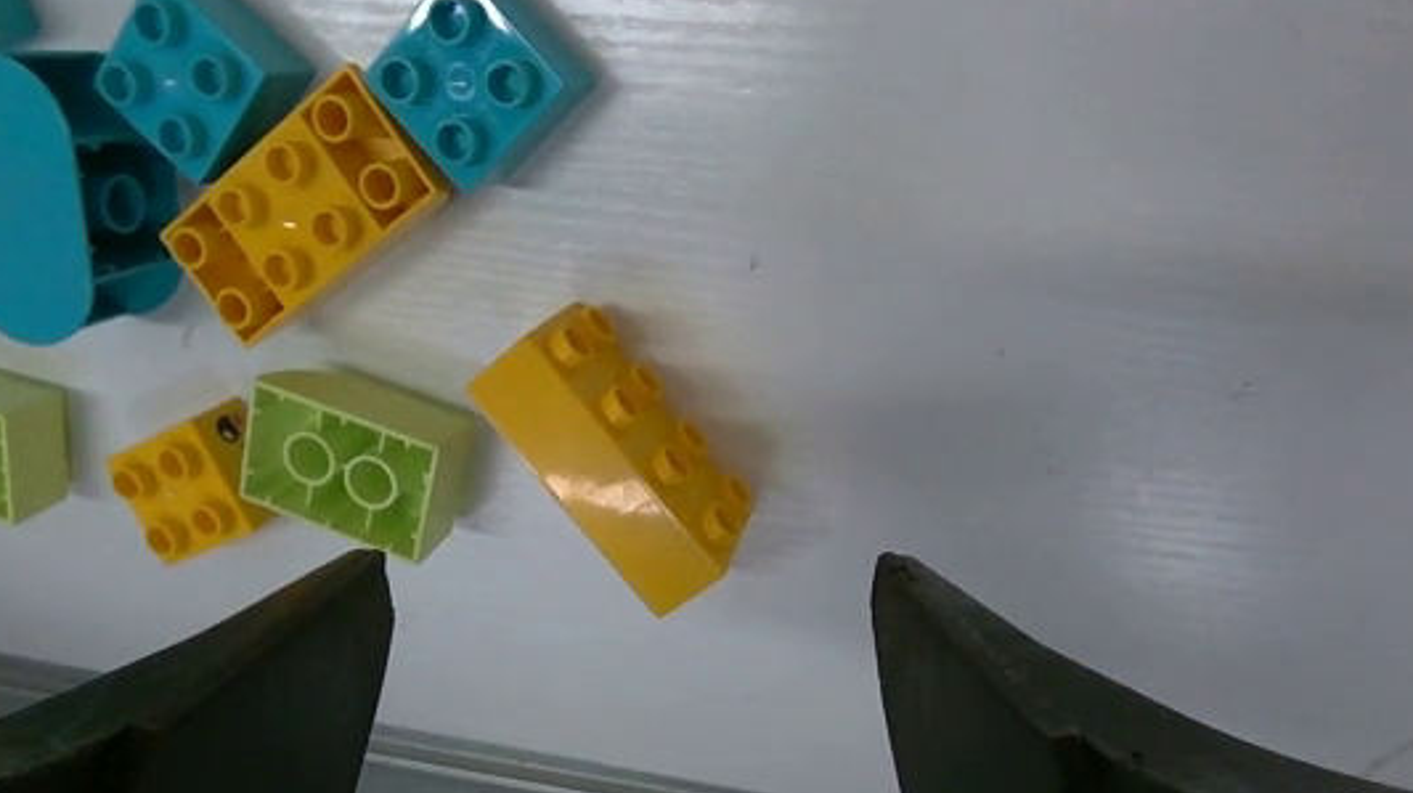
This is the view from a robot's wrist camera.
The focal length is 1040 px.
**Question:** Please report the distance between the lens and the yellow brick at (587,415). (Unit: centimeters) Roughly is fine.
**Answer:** roughly 21 cm

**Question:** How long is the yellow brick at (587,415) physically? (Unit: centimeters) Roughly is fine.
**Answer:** roughly 6 cm

